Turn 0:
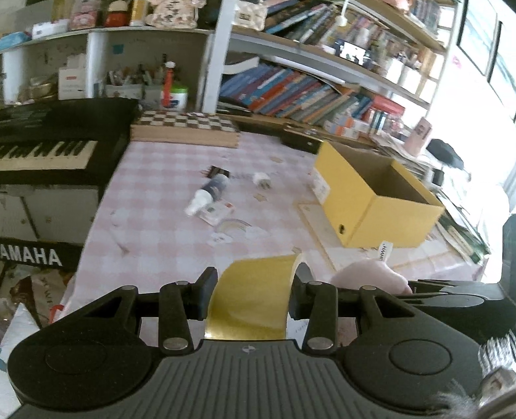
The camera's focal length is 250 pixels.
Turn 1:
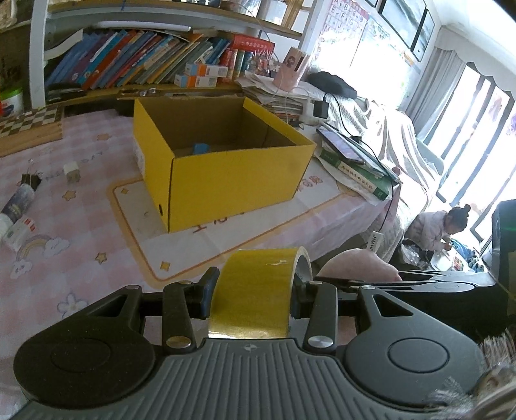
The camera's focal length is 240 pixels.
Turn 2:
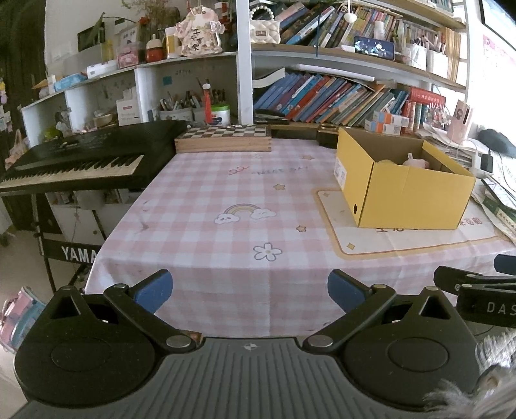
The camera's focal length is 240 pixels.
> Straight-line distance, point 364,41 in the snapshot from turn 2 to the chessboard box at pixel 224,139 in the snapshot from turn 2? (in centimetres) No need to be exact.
roughly 62 centimeters
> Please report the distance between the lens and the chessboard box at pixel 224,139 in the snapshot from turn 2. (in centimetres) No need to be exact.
roughly 67 centimeters
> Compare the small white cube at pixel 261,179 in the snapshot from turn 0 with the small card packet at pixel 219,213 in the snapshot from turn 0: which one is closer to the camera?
the small card packet
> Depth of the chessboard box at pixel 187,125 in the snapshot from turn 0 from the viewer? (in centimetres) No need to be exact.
roughly 59 centimeters
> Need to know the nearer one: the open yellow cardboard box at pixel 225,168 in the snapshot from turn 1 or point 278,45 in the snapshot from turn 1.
the open yellow cardboard box at pixel 225,168 in the snapshot from turn 1
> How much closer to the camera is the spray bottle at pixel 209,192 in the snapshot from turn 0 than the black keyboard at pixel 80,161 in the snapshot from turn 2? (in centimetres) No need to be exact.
25 centimeters
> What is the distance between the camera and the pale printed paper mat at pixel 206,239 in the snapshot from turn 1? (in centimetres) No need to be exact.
roughly 33 centimeters
